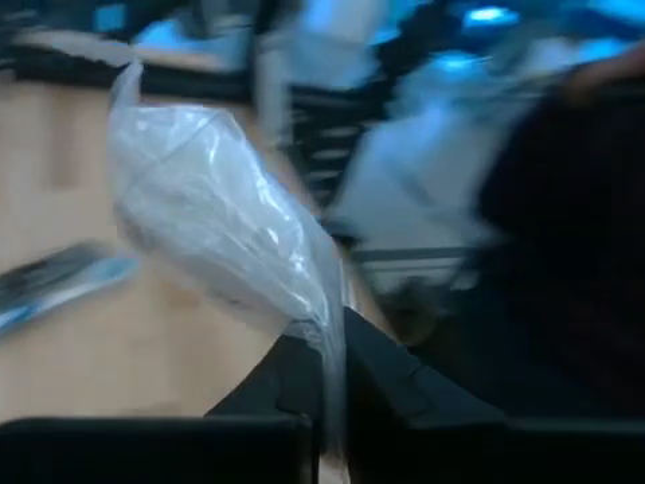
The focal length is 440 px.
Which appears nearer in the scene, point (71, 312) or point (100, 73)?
point (71, 312)

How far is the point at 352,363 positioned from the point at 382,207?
2141 millimetres

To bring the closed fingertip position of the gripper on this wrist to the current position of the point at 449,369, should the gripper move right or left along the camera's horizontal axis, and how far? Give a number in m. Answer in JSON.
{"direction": "right", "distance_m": 0.095}

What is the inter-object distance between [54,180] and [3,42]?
0.768 ft

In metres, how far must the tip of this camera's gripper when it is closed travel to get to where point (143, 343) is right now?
0.225

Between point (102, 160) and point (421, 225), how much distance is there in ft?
6.184

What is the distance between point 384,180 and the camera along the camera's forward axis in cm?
243.0

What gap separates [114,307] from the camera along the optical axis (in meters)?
0.303

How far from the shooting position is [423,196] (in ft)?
7.970

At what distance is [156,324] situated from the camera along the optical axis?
305 millimetres

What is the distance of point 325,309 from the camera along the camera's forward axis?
0.316ft

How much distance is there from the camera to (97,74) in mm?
532

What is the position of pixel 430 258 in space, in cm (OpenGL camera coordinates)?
(47.8, -7.5, -198.1)

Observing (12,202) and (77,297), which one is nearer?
(77,297)

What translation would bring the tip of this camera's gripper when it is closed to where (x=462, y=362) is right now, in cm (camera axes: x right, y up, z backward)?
(10.4, -7.1, -22.8)

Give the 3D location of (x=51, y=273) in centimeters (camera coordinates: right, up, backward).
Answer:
(-19.5, -2.3, -29.8)

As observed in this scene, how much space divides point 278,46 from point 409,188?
6.354 feet

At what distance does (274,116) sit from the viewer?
585mm

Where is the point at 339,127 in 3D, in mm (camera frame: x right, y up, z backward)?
(27, 193, -738)

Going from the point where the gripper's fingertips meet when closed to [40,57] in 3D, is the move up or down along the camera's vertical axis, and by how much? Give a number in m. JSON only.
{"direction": "up", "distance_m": 0.243}

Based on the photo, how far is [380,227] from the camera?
204.1 centimetres

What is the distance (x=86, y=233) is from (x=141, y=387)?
0.500ft

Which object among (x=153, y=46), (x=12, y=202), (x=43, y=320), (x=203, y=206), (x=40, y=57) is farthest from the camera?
(x=153, y=46)

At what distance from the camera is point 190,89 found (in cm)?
59.5

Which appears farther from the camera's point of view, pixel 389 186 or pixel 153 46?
pixel 389 186

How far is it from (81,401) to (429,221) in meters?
2.119

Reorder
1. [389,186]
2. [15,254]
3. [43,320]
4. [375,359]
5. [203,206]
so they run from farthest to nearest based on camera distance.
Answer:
[389,186], [15,254], [43,320], [203,206], [375,359]
